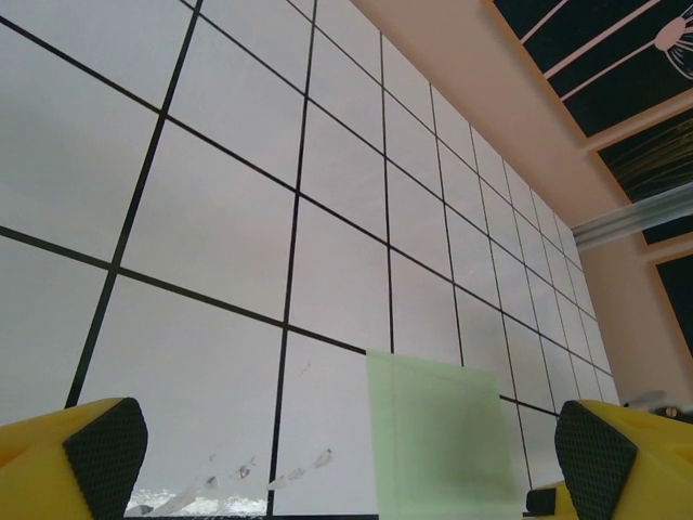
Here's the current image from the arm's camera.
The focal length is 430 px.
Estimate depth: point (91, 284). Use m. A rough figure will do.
Approximately 0.19m.
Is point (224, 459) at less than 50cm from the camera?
yes
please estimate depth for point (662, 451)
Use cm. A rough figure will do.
Around 7cm.
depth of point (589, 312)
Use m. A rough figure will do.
Its depth is about 0.76m.
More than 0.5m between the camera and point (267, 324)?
no
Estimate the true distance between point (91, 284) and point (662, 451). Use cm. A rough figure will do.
Around 20cm, point to point.
